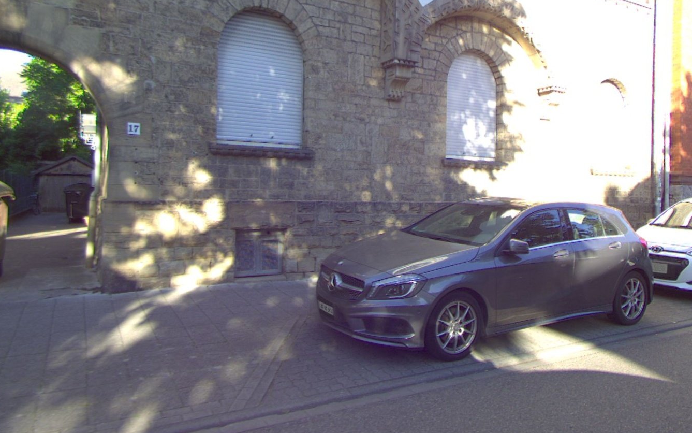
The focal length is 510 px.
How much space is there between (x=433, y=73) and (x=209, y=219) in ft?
15.2

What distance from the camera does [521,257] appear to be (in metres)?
5.08

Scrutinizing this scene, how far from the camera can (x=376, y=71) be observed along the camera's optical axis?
337 inches

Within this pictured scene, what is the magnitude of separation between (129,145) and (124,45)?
1.26 m

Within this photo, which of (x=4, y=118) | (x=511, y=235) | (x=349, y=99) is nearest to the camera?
(x=511, y=235)

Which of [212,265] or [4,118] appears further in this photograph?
[4,118]

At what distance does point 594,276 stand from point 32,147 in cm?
3446

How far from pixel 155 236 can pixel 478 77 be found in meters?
6.56

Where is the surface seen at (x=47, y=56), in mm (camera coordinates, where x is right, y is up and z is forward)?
(-3728, 1936, 6489)

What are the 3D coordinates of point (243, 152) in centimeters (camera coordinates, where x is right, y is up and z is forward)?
(-150, 91, 752)

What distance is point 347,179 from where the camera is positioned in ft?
27.6

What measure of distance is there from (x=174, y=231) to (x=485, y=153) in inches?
237

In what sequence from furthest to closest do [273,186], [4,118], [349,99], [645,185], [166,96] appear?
[4,118] > [645,185] > [349,99] > [273,186] > [166,96]

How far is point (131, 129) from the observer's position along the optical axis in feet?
22.5

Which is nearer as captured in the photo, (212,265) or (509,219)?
(509,219)

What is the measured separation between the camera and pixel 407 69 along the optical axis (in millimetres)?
8867

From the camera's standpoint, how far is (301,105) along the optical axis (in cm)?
805

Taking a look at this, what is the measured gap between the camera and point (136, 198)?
6961 millimetres

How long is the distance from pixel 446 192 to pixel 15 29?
6.83 m

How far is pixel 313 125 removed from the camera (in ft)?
26.5

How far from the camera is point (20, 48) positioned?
6.50m

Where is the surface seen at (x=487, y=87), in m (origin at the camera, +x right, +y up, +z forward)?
(2.85, 2.49, 9.97)

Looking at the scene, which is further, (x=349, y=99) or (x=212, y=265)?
(x=349, y=99)
